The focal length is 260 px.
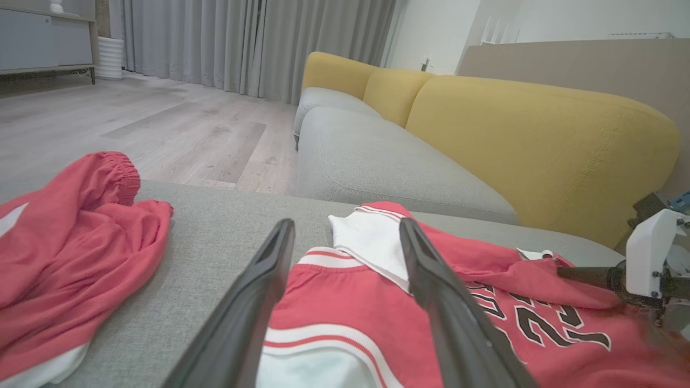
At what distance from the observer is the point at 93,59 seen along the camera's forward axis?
6.615 ft

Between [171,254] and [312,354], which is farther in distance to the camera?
[171,254]

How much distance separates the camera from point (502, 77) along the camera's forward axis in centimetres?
133.8

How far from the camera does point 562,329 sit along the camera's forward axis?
0.239m

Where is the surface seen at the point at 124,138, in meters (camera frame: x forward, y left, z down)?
(1.306, 1.124, -0.344)

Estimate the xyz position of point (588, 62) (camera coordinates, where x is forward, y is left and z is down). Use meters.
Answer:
(0.920, -0.895, -0.530)

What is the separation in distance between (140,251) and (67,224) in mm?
60

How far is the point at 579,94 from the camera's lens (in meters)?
0.693

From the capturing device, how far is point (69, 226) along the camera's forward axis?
0.604ft

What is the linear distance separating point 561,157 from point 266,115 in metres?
2.389

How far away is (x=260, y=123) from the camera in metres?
2.206

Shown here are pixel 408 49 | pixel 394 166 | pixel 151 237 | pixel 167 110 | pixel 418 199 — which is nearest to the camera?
pixel 151 237

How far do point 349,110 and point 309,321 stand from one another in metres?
1.504

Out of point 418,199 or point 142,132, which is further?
point 142,132

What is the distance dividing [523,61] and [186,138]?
1808 millimetres

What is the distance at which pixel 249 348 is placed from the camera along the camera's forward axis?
0.208 feet

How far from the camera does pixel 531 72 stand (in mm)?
1159

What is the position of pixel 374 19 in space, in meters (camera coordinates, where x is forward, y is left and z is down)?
(3.140, -0.356, -2.268)

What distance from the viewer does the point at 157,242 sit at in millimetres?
194

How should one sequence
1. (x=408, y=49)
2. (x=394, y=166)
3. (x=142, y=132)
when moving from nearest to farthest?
(x=394, y=166) → (x=142, y=132) → (x=408, y=49)

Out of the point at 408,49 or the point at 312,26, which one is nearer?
the point at 408,49

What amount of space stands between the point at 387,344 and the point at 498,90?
1085mm

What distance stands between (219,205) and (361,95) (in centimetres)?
259.2
